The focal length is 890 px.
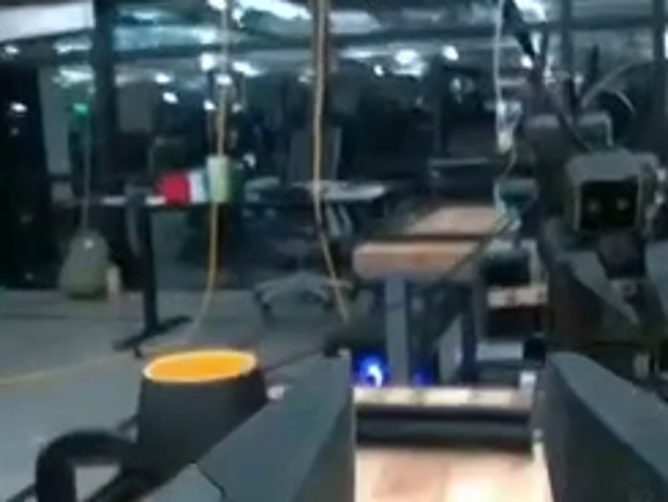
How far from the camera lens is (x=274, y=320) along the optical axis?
4.058m

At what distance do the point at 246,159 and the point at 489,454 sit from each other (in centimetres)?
395.9

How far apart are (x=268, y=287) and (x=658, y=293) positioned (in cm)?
370.2

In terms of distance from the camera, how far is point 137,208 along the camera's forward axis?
4183mm

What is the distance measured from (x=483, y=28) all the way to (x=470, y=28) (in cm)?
6.6

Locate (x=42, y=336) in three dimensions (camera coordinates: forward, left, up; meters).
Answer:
(4.676, 1.514, -0.447)

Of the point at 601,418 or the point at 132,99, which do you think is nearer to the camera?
the point at 601,418

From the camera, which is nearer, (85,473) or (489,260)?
(489,260)

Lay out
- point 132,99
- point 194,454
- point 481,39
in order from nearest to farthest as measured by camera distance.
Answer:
point 194,454, point 481,39, point 132,99

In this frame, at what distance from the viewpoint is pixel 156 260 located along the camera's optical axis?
14.542 ft

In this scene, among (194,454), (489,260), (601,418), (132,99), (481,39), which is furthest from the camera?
(132,99)

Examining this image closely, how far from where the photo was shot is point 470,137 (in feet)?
14.107

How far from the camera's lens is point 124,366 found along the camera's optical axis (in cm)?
413.3

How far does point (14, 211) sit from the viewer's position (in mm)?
5109

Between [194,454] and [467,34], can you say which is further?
[467,34]

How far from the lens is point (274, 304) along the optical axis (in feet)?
13.782

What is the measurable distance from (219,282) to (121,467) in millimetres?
3707

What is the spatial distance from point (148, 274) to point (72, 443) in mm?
3537

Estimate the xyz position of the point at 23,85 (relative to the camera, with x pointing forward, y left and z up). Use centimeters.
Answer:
(494.7, 171.2, 91.2)

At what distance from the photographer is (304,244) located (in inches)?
167.76

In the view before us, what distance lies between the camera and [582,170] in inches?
23.03

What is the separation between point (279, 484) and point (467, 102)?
4324 millimetres

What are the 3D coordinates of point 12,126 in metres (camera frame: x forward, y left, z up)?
(5.010, 1.793, 0.694)
